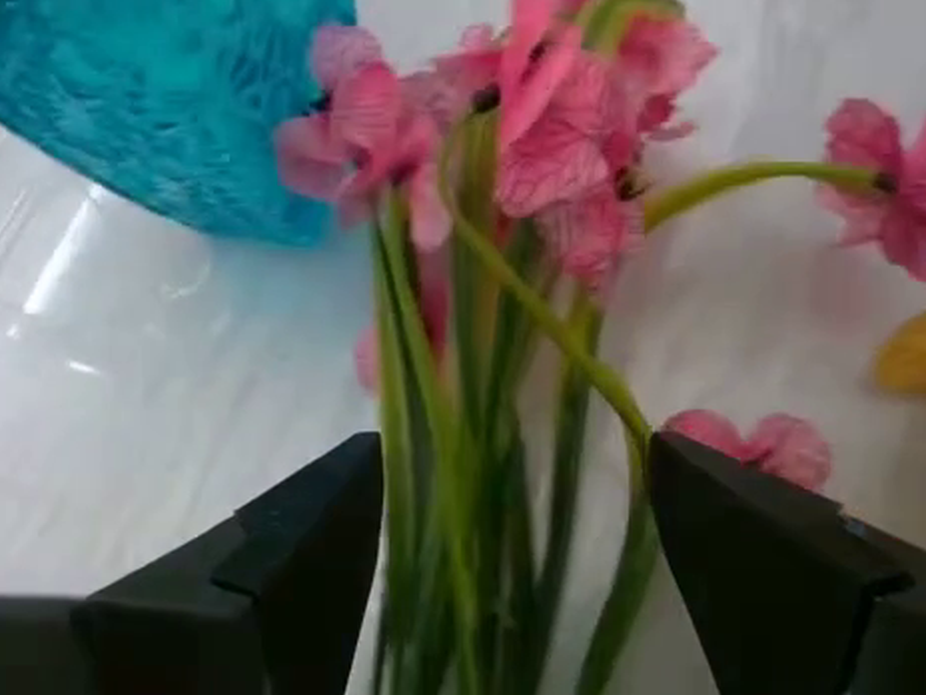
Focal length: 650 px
The left-right offset of the small blue vase with respect to the end effector is 7 cm left.
Moving straight along its axis, the tool tip reaches the level of the green stem located at (677, 200) after 6 cm.
The TCP must translate sideways to align with the green stem located at (677, 200), by 4 cm right.
Only counting the approach direction, the small blue vase is forward of the fingertip plane by 3 cm.
